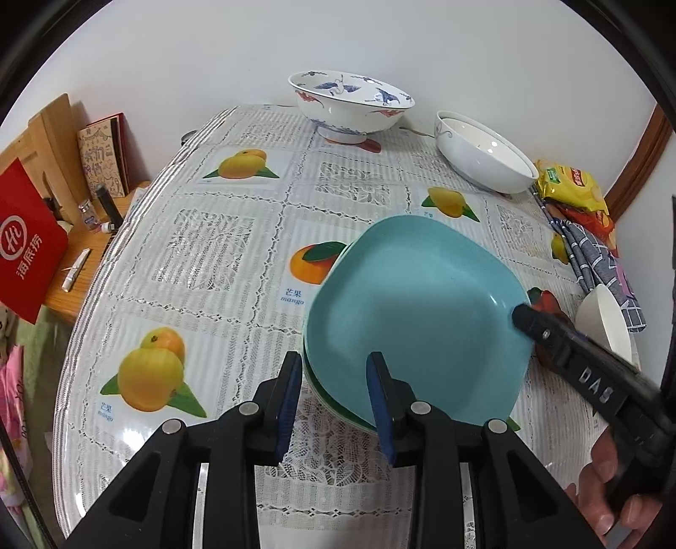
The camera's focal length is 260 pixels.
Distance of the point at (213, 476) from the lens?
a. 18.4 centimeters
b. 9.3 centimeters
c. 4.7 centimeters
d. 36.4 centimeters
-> c
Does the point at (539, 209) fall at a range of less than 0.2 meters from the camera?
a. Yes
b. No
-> b
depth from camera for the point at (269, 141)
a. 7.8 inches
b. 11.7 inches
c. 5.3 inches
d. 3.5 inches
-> b
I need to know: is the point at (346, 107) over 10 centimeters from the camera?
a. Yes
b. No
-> a
